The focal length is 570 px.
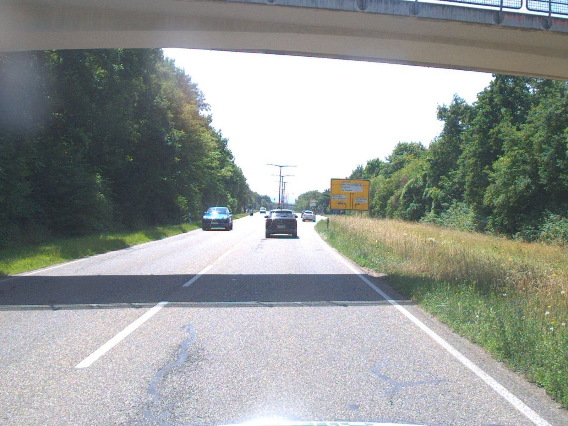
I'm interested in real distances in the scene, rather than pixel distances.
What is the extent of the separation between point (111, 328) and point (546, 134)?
36525 mm

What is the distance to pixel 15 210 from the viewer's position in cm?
2228

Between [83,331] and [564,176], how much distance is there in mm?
33941

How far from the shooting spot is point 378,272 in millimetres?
14861

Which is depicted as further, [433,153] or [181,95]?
[433,153]

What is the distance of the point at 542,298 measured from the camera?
859cm

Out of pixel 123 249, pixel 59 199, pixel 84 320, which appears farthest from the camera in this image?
pixel 59 199

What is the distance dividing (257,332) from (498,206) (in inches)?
1543

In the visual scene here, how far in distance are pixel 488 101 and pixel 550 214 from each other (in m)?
14.3

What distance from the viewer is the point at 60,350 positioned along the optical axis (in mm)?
6111

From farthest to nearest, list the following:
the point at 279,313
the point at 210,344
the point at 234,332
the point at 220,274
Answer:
the point at 220,274 > the point at 279,313 > the point at 234,332 > the point at 210,344

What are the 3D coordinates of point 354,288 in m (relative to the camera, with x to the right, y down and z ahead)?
(1.37, 1.42, 11.23)

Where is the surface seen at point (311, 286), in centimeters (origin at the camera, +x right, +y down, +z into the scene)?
(56, 141, 1152)

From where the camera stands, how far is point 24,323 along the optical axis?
7.71m

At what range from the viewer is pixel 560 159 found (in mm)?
34661

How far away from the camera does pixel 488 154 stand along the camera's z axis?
4777 centimetres

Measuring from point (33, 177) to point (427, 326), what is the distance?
907 inches

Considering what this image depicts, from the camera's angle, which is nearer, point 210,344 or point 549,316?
point 210,344

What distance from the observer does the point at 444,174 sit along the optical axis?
7148 cm

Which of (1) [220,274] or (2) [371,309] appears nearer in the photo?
(2) [371,309]

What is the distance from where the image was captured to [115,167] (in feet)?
112

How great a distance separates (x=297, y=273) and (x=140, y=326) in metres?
6.96

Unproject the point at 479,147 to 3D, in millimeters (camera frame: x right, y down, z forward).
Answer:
(16821, -5372, 48846)
